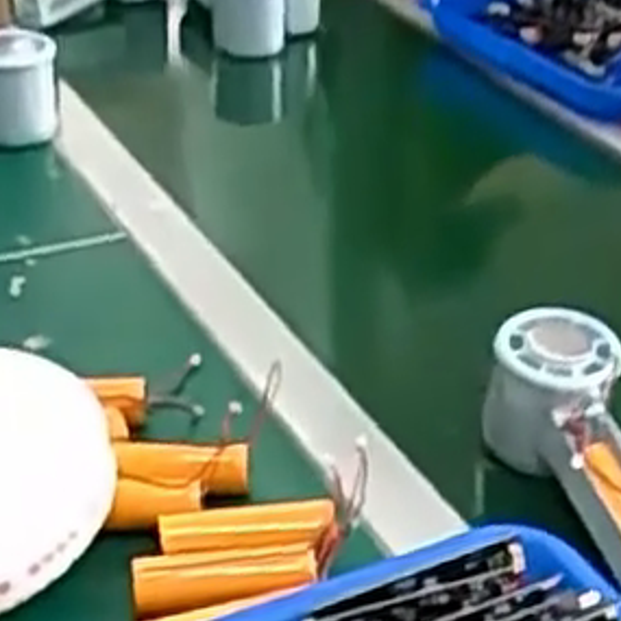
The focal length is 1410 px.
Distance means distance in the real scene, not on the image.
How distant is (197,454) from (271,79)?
572mm

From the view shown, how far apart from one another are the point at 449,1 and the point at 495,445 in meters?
0.618

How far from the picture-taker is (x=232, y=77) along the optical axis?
1167 millimetres

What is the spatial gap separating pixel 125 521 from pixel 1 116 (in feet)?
1.421

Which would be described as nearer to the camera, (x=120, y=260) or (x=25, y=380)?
(x=25, y=380)

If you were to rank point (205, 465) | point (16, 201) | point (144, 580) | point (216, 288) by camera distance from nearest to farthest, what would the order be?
point (144, 580) < point (205, 465) < point (216, 288) < point (16, 201)

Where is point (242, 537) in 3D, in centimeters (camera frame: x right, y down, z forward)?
(-2.7, 9.1, 56.8)

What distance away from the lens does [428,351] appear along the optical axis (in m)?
1.698

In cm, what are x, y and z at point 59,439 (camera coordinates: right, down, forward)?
(-10.1, 5.2, 57.9)

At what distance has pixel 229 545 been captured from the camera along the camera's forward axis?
0.564m

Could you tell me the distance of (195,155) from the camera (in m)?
1.197

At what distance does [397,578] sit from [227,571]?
69 millimetres

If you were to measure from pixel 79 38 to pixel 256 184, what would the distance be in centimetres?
19.0

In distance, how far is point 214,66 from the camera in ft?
3.908

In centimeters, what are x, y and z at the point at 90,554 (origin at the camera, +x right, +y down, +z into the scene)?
(-9.2, 10.2, 59.1)

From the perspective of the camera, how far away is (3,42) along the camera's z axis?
93.7 cm

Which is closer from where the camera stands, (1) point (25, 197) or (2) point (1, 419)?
(2) point (1, 419)

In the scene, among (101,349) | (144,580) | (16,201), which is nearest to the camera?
(144,580)

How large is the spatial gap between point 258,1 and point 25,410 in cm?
61.1

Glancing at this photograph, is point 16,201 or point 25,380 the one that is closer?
point 25,380

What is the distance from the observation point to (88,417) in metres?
0.583

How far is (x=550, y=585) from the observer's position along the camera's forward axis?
0.518 metres

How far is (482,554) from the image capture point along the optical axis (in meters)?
0.539
